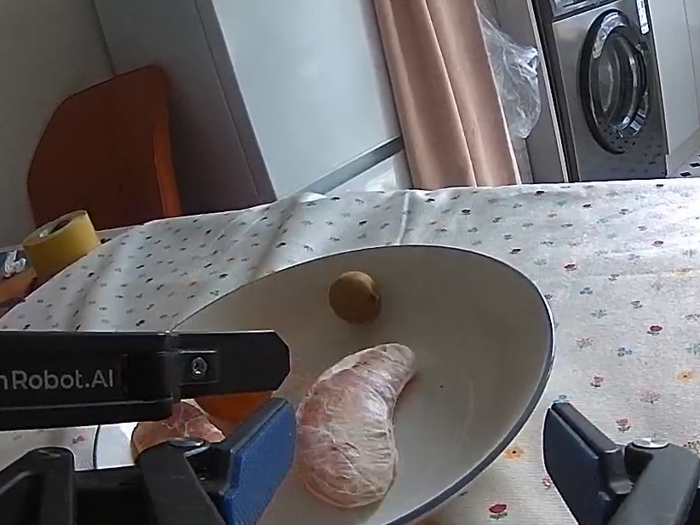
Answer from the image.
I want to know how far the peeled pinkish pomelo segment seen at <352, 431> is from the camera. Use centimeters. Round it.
25 centimeters
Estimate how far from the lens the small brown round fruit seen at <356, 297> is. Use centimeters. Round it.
33 centimeters
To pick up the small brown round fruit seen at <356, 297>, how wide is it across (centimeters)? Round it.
3 centimeters
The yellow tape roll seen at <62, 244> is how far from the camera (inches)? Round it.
22 inches
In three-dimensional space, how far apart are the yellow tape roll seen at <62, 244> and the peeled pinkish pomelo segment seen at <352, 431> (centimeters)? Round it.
47 centimeters
